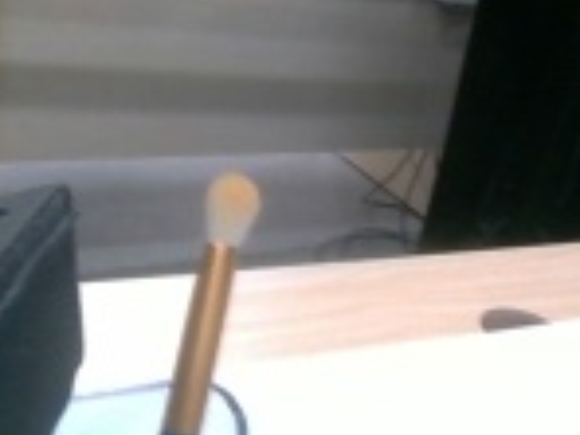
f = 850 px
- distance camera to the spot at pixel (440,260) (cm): 50.9
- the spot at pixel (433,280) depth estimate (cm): 48.3
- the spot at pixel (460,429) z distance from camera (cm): 33.4
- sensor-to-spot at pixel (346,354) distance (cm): 36.4
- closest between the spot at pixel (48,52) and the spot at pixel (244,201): spot at pixel (244,201)
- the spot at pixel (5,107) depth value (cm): 141.9
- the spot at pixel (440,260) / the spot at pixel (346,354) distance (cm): 16.3
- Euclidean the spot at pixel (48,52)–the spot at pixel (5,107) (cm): 11.8
